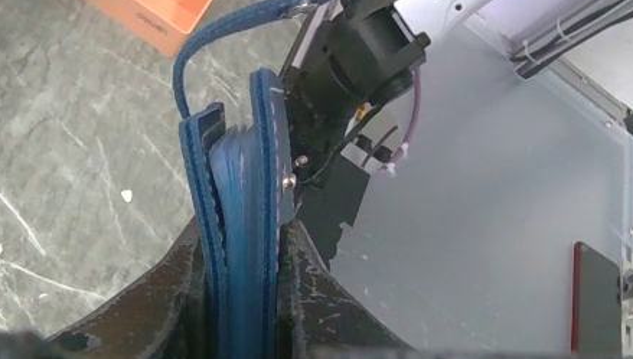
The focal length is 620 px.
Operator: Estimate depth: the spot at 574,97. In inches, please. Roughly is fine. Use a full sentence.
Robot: The distance between the lens and the spot at 574,97 is 36 in.
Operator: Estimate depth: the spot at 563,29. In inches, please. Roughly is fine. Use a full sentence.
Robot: The distance between the lens and the spot at 563,29 is 32 in.
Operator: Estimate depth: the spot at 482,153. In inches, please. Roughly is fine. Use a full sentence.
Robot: The distance between the lens and the spot at 482,153 is 30 in.
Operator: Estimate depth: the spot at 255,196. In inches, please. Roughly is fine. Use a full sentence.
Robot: The distance between the lens and the spot at 255,196 is 4 in.
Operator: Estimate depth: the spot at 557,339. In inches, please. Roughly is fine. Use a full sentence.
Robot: The distance between the lens and the spot at 557,339 is 28 in.
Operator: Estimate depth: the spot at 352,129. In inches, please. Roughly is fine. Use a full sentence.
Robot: The distance between the lens and the spot at 352,129 is 24 in.
